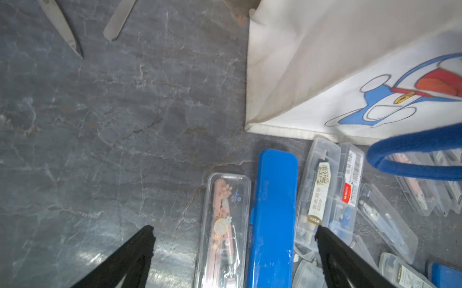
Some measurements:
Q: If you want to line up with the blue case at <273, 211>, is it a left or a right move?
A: It's right for the blue case at <273, 211>.
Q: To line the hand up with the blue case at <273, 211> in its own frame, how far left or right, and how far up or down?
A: Go 1.6 in to the right and 2.1 in down.
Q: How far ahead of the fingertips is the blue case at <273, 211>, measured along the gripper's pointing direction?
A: 2.4 in more.
